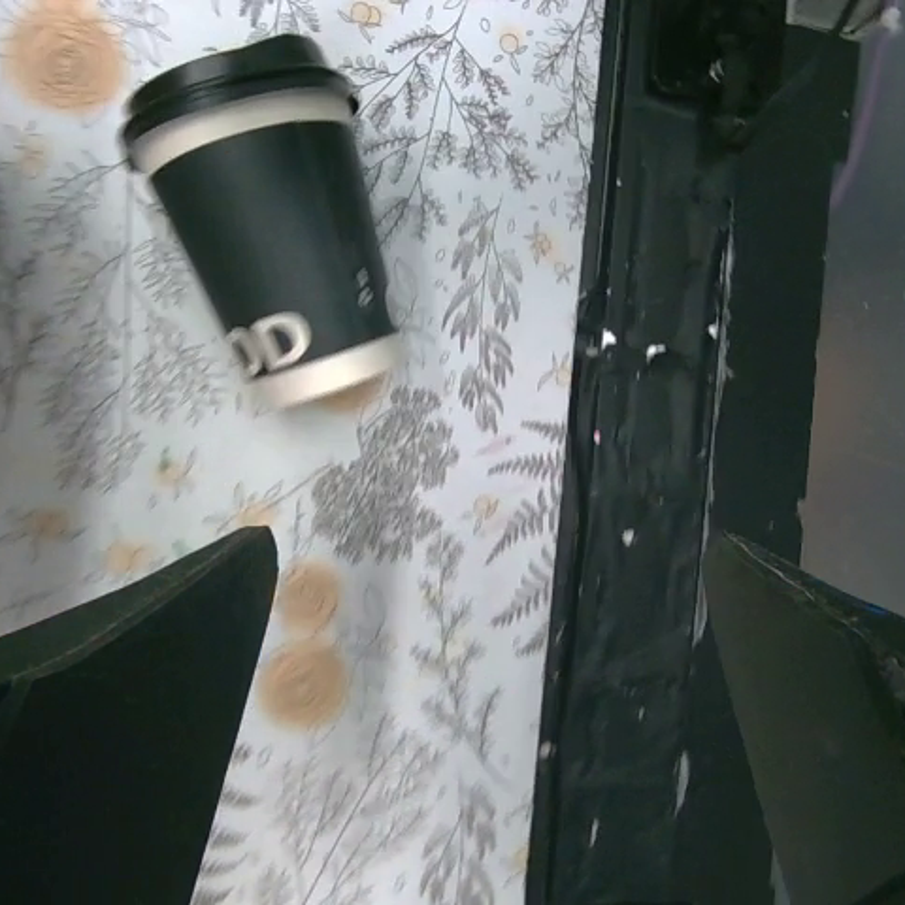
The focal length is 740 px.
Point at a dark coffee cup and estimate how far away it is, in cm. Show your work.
Location: (240, 140)
Endpoints: (217, 55), (329, 393)
Span in the image = sqrt((329 - 217)^2 + (393 - 55)^2) = 356 px
Real span: about 11.8 cm
Distance = focal length * real span / span in the image = 740 * 11.8 / 356 = 24.5 cm
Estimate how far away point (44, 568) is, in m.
0.31
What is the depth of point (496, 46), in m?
0.35
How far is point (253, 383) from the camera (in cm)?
28.4
